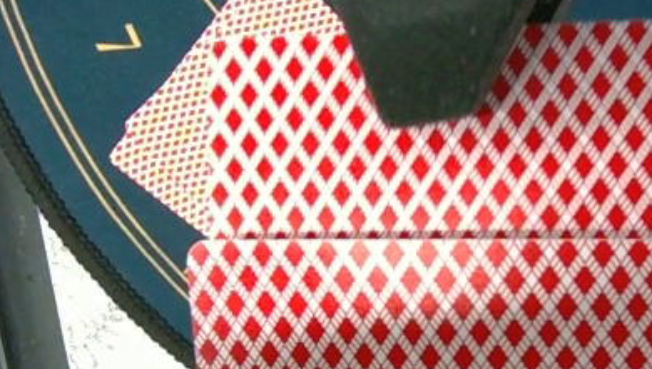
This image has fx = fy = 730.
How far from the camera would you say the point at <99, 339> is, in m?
Estimated at 0.299m.
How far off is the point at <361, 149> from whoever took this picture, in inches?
The camera is 3.4in from the point at <361, 149>.
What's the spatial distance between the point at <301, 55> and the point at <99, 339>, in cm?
Somewhere around 24.0cm.
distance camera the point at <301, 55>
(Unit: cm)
Roughly 8.9cm from the viewpoint.
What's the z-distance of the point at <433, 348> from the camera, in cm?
The point at <433, 348> sits about 8.3cm away.
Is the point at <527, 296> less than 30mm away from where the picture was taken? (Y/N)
N
